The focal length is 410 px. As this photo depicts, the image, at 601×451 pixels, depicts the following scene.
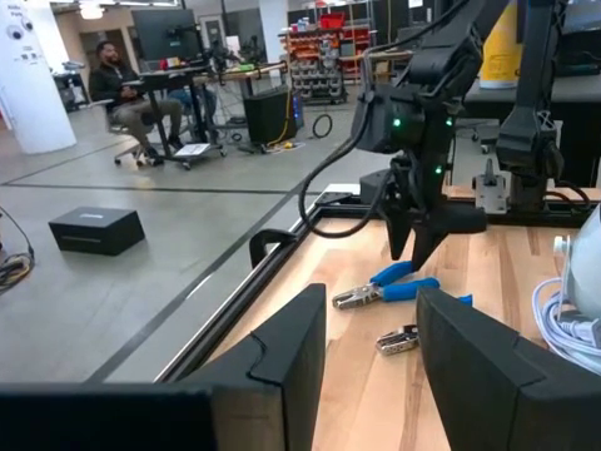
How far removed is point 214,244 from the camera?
2.684m

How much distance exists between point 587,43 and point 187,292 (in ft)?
6.555

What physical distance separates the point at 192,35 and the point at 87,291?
2614 mm

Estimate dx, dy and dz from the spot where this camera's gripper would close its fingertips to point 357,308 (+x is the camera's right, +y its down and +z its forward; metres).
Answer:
(0.053, 0.085, 0.401)

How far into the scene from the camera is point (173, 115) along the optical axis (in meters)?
4.339

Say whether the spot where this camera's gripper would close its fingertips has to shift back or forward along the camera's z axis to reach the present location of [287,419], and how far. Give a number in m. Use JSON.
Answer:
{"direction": "back", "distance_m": 0.045}

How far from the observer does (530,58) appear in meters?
0.561

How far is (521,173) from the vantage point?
0.618m

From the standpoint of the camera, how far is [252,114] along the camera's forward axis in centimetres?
442.1

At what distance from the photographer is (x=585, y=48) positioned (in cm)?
101.5

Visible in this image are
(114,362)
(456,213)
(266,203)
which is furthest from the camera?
(266,203)

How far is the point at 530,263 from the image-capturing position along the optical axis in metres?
0.540

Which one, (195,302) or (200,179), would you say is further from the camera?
(200,179)

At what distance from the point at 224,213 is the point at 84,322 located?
1283 mm

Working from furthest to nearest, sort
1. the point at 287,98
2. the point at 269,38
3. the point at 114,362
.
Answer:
the point at 269,38
the point at 287,98
the point at 114,362

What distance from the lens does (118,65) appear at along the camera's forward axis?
419.4cm

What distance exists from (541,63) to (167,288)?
2.116m

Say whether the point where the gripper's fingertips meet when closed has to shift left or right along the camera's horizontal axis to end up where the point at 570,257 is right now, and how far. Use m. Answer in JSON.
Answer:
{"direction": "right", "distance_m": 0.242}

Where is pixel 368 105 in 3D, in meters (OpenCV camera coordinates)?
(0.075, -0.131, 0.442)

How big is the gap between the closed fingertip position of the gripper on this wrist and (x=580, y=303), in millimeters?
378

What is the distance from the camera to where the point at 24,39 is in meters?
4.741

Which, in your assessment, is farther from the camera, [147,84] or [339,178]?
[147,84]

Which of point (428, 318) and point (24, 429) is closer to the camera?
point (24, 429)

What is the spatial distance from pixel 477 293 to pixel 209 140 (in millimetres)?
4514

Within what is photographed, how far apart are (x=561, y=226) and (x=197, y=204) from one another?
302.9cm

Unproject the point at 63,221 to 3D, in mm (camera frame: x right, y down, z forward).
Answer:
(-1608, -28, 2884)

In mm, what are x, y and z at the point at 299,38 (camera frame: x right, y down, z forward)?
(-1, -2258, 4919)
